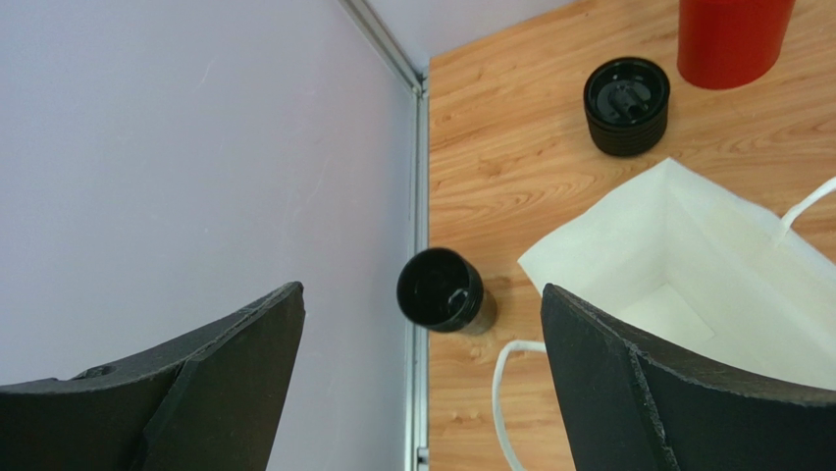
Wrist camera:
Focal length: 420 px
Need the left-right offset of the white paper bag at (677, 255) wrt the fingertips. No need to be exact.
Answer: 0.21 m to the right.
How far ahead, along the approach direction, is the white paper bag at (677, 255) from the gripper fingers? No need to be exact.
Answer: 0.13 m.
